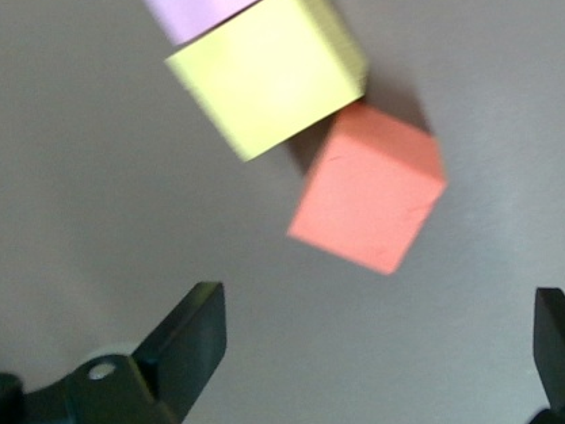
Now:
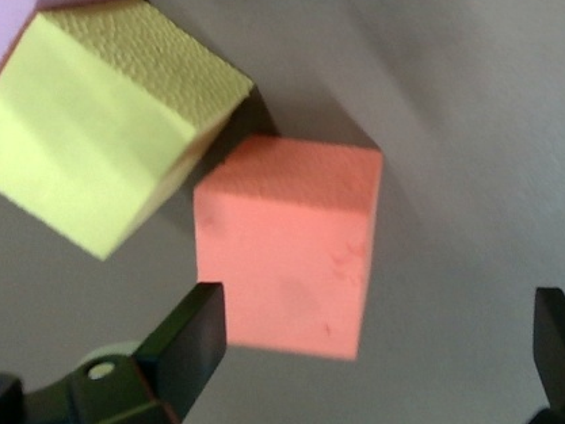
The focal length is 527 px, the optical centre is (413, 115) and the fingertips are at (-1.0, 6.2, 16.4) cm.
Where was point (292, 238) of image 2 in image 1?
[387, 184]
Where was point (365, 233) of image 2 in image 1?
[436, 195]
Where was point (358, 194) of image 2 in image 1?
[437, 168]
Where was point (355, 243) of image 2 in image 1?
[428, 199]
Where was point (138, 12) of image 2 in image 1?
out of view
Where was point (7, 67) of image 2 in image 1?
[251, 10]
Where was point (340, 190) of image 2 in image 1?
[426, 161]
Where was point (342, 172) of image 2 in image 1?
[418, 147]
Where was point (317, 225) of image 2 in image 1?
[407, 181]
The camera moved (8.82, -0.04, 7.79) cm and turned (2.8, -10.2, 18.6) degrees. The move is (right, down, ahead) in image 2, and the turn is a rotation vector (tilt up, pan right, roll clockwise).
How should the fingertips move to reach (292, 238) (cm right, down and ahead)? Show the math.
Match in image 1: (387, 184)
Lens distortion: small
Without the rotation = (387, 184) rotated by (-2.8, 10.2, -18.6) degrees = (508, 200)
Parallax in x = 508 − 292 = 216 px
Pixels from centre = 508 − 413 = 95 px
Depth = (focal length × move right − pixels from centre × move ahead) / parallax = (527 × 8.82 − 95 × 7.79) / 216 = (4648.14 − 740.05) / 216 = 3908.09 / 216 = 18.1 cm
Right of the camera = (x − centre x) × depth / focal length = (292 − 413) × 18.1 / 527 = -4.2 cm
Down from the camera = (y − centre y) × depth / focal length = (238 − 115) × 18.1 / 527 = 4.2 cm
Offset = (right, down, depth) − fingertips = (-4.2, 4.2, 18.1) − (-1.0, 6.2, 16.4) = (-3.2, -2.0, 1.7) cm
Between the fingers? no
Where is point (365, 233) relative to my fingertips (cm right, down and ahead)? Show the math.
Match in image 1: (436, 195)
Lens distortion: small
Without the rotation = (436, 195) rotated by (-2.8, 10.2, -18.6) degrees = (561, 196)
Parallax in x = 561 − 365 = 196 px
Pixels from centre = 561 − 413 = 148 px
Depth = (focal length × move right − pixels from centre × move ahead) / parallax = (527 × 8.82 − 148 × 7.79) / 196 = (4648.14 − 1152.92) / 196 = 3495.22 / 196 = 17.8 cm
Right of the camera = (x − centre x) × depth / focal length = (365 − 413) × 17.8 / 527 = -1.6 cm
Down from the camera = (y − centre y) × depth / focal length = (233 − 115) × 17.8 / 527 = 4.0 cm
Offset = (right, down, depth) − fingertips = (-1.6, 4.0, 17.8) − (-1.0, 6.2, 16.4) = (-0.6, -2.2, 1.4) cm
Between the fingers? no
